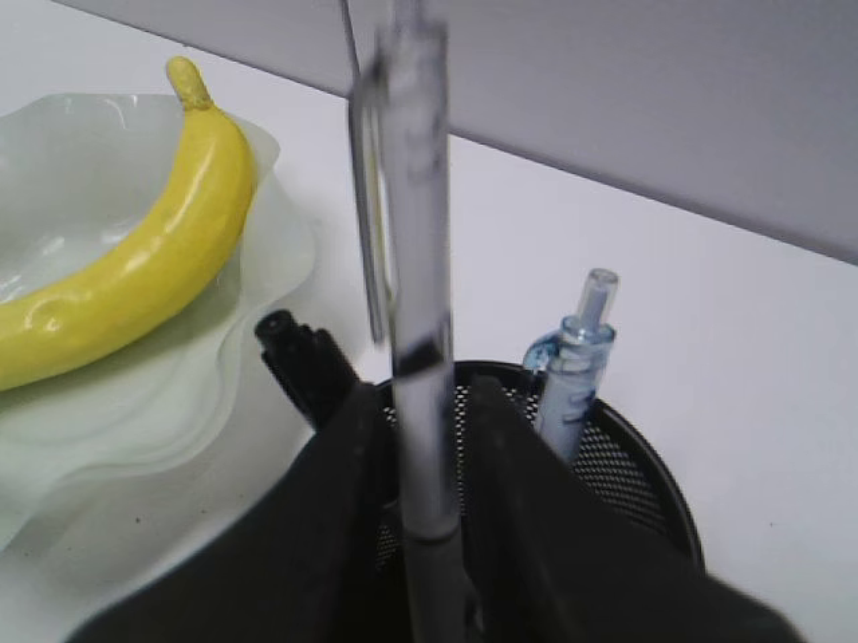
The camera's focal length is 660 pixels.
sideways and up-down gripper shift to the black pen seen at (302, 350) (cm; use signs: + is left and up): [+2.3, +1.2]
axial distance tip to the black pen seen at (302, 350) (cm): 1.2
